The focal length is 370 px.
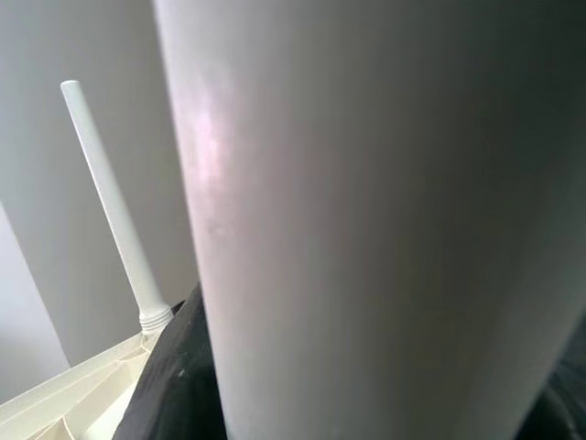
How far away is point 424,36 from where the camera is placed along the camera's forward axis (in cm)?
4.8

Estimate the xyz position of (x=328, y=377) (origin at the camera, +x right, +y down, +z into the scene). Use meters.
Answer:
(0.006, 0.027, 0.061)

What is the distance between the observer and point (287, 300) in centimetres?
6.0

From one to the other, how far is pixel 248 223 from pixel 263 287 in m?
0.011

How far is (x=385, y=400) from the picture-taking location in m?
0.061

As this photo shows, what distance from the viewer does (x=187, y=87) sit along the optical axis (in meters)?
0.073

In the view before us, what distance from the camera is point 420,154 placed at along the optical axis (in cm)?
5.1

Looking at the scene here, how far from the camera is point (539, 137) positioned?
51 mm

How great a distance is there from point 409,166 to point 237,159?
0.090ft

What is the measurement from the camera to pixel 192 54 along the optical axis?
0.069 metres

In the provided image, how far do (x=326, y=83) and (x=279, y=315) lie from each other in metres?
0.037

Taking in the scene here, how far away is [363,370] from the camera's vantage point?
0.060 metres

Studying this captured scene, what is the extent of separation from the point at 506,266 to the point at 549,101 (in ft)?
0.078

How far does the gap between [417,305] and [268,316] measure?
0.94 inches

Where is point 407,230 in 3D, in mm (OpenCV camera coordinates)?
(17, 2, 54)

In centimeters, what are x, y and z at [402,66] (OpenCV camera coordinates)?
(1.4, -1.9, 4.9)

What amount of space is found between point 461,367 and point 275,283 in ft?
0.109

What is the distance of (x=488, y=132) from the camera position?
1.95 inches
